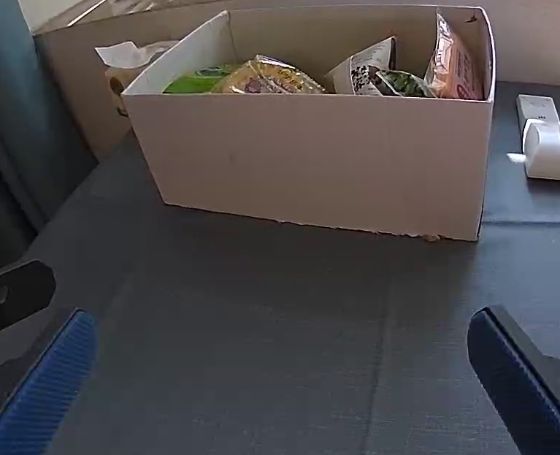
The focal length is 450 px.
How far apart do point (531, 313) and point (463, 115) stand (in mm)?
140

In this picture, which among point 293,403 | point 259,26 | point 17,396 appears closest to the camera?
point 17,396

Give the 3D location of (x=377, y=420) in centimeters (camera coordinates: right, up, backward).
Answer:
(5.6, -11.3, -24.1)

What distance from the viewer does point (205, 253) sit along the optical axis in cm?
36.6

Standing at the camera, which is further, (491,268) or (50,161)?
(50,161)

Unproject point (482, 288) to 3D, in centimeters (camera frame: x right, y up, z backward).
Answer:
(14.1, -4.5, -29.1)

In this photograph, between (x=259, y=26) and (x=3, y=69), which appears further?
(x=3, y=69)

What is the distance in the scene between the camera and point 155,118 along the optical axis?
13.56 inches

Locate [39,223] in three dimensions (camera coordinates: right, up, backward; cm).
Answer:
(-47.6, 0.0, -80.1)

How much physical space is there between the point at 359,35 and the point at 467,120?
0.228 metres

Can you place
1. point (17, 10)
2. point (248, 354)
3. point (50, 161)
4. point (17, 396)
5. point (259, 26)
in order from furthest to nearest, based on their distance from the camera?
point (50, 161)
point (17, 10)
point (259, 26)
point (248, 354)
point (17, 396)

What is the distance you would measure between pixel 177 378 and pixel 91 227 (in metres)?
0.205

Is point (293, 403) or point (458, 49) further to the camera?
point (458, 49)

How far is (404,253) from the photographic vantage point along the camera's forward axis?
1.079ft

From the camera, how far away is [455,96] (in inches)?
12.00

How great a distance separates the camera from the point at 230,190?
0.374 m

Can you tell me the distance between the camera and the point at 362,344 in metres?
0.281

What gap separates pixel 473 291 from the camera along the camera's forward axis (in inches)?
11.49

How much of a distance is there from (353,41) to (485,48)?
0.151 m

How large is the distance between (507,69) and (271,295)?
410mm

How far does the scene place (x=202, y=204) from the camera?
1.316 ft

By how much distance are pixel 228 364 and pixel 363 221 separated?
0.488 feet

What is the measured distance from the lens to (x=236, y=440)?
0.809 feet
